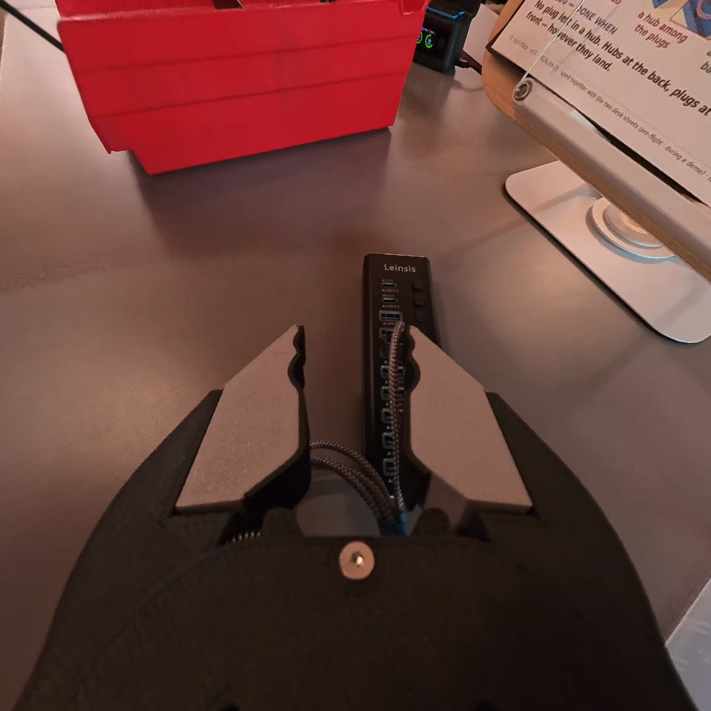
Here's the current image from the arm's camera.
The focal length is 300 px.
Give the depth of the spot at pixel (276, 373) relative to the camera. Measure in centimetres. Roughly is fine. roughly 10 centimetres
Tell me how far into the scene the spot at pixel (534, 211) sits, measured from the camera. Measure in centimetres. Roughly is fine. roughly 29 centimetres
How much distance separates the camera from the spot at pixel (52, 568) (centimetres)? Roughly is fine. roughly 14 centimetres
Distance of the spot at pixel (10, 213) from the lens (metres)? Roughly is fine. roughly 0.24 metres
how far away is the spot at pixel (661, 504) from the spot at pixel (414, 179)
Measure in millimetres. roughly 326 millimetres
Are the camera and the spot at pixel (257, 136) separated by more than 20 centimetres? yes
